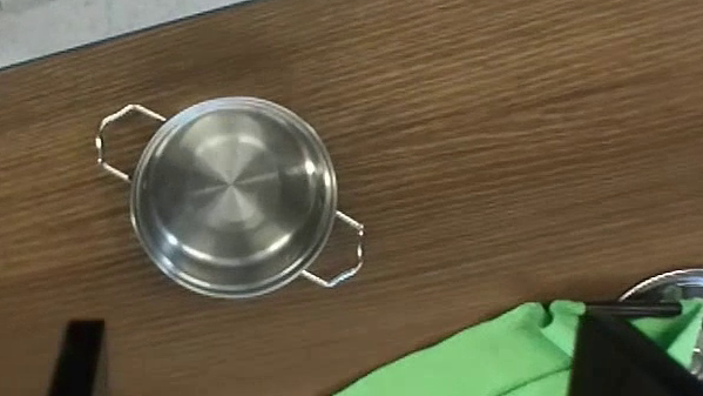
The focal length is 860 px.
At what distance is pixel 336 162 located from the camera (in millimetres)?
451

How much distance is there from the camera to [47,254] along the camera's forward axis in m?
0.443

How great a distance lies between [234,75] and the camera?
432mm

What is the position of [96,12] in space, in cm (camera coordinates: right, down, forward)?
(-31.7, -23.3, 105.6)

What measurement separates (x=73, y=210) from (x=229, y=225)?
0.084 m

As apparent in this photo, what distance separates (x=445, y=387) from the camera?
492mm

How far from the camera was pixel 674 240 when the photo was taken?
0.485 m

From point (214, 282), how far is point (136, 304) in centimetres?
5.4

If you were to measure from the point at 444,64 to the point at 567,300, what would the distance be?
146mm

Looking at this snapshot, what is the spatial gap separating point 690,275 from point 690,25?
0.129 metres

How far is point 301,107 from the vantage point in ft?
1.445

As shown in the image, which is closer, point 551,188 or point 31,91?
point 31,91

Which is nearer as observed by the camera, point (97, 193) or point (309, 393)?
point (97, 193)

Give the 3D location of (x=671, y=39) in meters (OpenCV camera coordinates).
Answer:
(0.150, -0.075, 0.454)

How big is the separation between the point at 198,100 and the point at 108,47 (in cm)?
5.2

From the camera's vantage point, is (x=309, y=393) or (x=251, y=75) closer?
(x=251, y=75)

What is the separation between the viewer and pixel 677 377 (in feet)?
0.457

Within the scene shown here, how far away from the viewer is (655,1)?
1.469ft

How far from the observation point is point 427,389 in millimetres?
491

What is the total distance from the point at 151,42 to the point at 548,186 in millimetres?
215

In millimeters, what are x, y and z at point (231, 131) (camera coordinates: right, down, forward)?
(-60, -33, 426)
